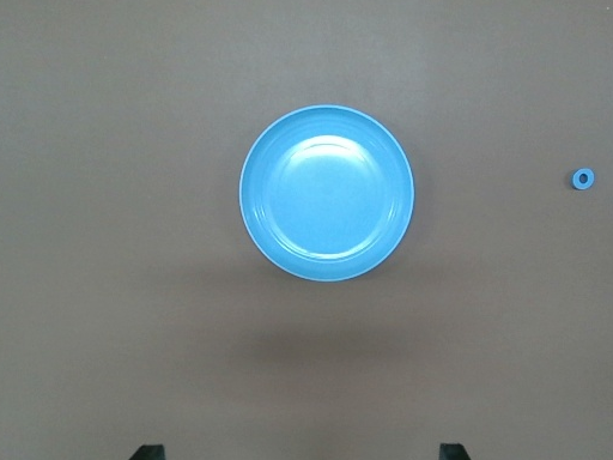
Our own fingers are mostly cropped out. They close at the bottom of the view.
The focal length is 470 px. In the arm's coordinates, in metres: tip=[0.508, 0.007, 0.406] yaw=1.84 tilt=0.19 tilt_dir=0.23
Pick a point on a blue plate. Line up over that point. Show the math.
Blue plate: pixel (328, 192)
Where the gripper would land: (326, 236)
Gap right in the picture ≈ 0.004 m
Gap up in the picture ≈ 0.052 m
Picture right, in the arm's axes = (cos(yaw), sin(yaw)) = (cos(1.84), sin(1.84)) = (-0.266, 0.964)
Picture up, in the arm's axes = (-sin(yaw), cos(yaw)) = (-0.964, -0.266)
Move = gap right * picture right + gap up * picture up = 0.004 * (-0.266, 0.964) + 0.052 * (-0.964, -0.266) = (-0.051, -0.010) m
Target = tip + move = (0.508, 0.007) + (-0.051, -0.010) = (0.457, -0.003) m
Distance to move = sqrt((-0.051)^2 + (-0.010)^2) = 0.052 m
Lined up to begin with (within 0.02 m)? 0.052 >= 0.02, so no
